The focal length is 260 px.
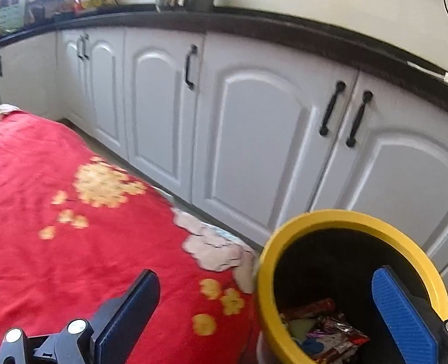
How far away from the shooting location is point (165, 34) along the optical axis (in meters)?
0.681

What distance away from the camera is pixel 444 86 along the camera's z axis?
12.15 inches

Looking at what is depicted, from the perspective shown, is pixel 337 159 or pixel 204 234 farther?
pixel 337 159

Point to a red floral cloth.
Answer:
(30, 228)

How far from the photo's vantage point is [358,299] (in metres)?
0.398

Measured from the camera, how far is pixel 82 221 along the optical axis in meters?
0.232

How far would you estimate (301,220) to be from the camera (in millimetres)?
345

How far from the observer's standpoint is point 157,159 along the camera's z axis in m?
0.976

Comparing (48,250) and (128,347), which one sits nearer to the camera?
(128,347)

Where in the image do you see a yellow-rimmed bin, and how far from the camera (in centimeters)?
[348, 220], 35.5 centimeters

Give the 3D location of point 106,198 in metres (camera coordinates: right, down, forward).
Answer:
(-0.123, 0.015, 0.251)

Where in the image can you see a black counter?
(390, 55)

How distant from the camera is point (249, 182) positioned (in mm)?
728

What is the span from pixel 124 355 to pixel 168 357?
9.6 cm

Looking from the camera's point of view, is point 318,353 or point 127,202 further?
point 318,353

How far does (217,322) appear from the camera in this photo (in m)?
0.180

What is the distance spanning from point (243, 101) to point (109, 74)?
669 millimetres

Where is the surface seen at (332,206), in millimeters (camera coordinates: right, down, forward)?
(262, 57, 594)

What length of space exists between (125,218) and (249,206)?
0.566 metres

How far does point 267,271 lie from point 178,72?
636 mm
